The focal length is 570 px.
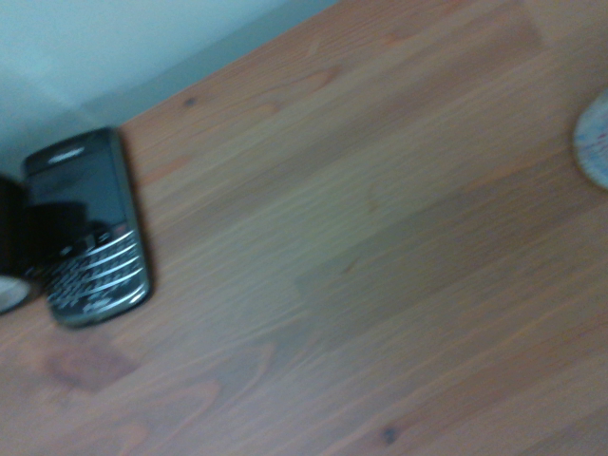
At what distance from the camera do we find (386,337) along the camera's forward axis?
356mm

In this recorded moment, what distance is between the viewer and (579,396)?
334mm

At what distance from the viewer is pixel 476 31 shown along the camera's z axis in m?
0.387

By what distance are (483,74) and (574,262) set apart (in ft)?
0.440

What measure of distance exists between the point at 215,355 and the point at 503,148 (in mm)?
227

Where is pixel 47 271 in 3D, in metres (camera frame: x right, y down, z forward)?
(-0.176, 0.033, 0.396)

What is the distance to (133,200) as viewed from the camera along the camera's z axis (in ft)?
1.327

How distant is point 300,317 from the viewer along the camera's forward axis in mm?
368

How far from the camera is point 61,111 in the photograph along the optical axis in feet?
1.437

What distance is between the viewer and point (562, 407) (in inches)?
13.15

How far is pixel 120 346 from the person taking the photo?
38.2 cm

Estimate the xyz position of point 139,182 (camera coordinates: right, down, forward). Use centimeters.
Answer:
(-11.6, -2.8, 40.3)

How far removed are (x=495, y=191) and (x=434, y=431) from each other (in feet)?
0.495

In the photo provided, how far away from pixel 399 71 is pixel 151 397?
26.9cm

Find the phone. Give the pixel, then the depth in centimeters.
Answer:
[91, 233], 39.6 centimeters
